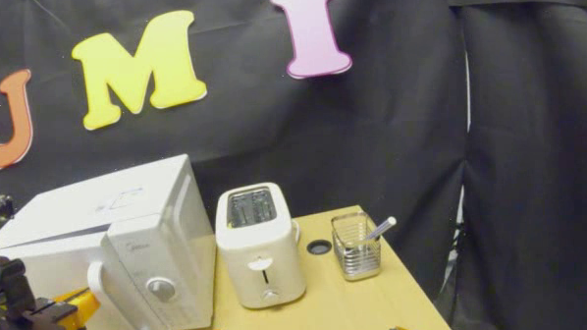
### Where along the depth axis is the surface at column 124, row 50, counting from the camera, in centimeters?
72.1

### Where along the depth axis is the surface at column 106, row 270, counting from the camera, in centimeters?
35.2

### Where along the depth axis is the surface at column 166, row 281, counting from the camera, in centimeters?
38.9

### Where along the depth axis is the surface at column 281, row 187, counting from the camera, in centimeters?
86.5

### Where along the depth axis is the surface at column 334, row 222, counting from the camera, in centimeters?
57.0

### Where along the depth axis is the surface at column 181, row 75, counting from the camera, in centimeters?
76.5

